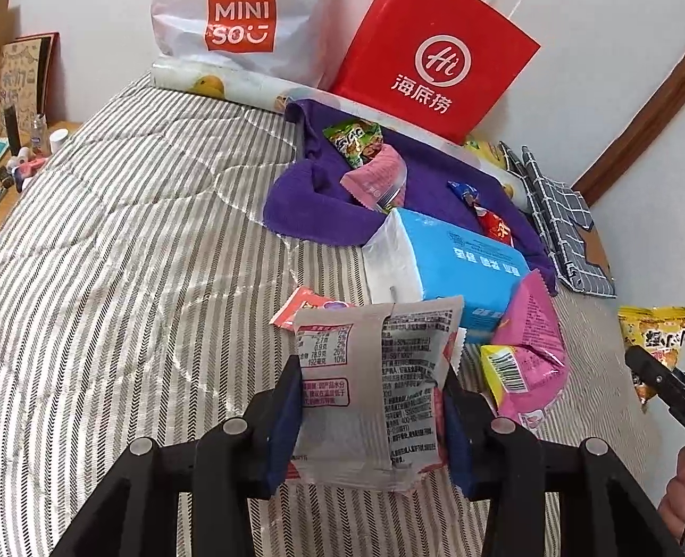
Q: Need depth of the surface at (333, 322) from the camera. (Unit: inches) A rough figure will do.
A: 4 inches
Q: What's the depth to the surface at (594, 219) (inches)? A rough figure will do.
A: 26 inches
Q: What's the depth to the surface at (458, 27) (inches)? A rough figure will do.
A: 13 inches
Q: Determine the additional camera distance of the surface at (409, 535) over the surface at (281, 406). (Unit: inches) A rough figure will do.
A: 2 inches
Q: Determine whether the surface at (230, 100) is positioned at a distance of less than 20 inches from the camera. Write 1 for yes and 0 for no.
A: 1
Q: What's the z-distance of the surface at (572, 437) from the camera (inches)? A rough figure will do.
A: 10 inches
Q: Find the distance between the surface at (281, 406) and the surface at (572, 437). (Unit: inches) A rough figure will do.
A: 13 inches
